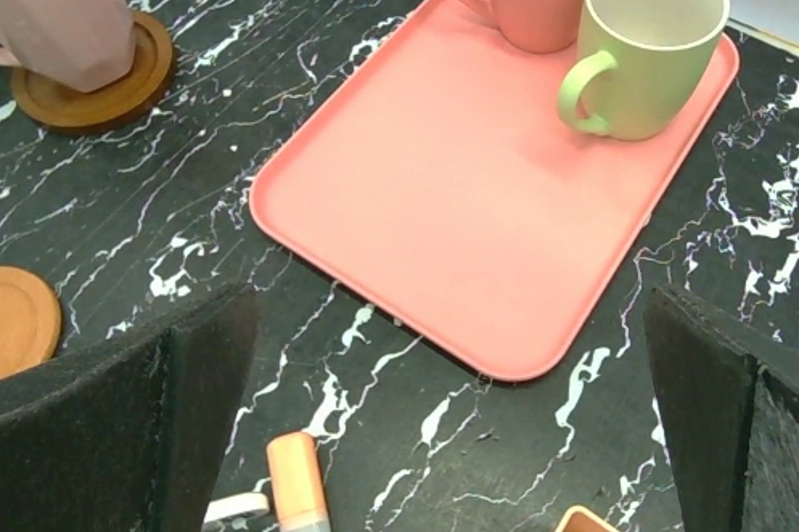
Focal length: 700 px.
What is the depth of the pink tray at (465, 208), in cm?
48.3
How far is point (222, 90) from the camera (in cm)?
48.8
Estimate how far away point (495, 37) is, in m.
0.511
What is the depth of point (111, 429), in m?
0.091
